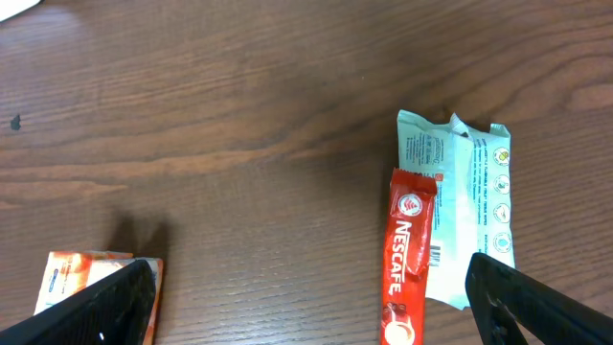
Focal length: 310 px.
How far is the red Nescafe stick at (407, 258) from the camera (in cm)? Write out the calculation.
Physical size: about 2.8 cm
Edge pixels: (384, 256), (428, 260)
Size in pixels = sqrt((428 - 384)^2 + (260 - 256)^2) = 44 px
Depth = focal length * physical size / size in pixels = 310 * 2.8 / 44 = 19.7 cm
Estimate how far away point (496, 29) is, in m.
0.26
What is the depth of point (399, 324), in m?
0.20
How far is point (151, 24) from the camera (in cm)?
30.2
